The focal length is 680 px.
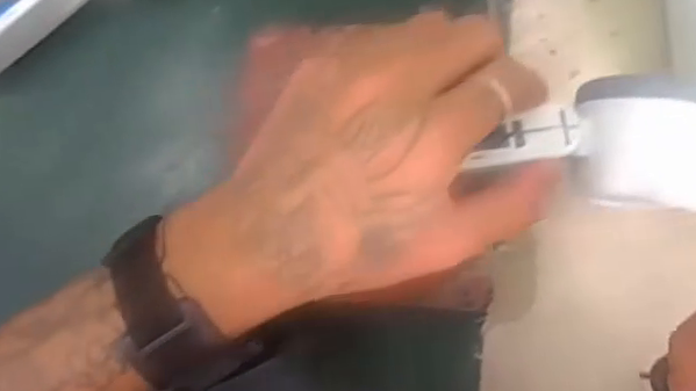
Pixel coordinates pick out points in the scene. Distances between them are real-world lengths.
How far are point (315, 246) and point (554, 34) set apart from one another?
0.221m

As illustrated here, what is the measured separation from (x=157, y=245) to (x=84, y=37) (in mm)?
195

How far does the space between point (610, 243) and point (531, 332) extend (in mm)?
65

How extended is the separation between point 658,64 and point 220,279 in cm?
27.6

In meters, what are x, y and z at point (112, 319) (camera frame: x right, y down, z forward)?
(-0.092, 0.048, 0.260)

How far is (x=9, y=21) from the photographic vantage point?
34.8 centimetres

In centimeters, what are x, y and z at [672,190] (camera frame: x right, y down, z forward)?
(13.7, -0.3, 30.3)

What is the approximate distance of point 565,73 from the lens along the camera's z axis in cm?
38.9

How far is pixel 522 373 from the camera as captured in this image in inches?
15.12

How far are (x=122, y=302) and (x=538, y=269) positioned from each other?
0.745 feet

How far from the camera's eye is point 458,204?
0.277 m

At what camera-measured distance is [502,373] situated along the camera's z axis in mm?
383

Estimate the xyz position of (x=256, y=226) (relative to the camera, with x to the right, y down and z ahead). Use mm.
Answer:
(-36, 11, 259)

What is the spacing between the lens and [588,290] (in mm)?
388

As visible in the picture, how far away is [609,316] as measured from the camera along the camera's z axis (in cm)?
38.9

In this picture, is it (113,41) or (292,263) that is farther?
(113,41)

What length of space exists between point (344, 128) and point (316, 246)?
0.149 feet

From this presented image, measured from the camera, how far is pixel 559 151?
29.3 centimetres

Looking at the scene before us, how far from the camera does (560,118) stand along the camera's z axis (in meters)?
0.294
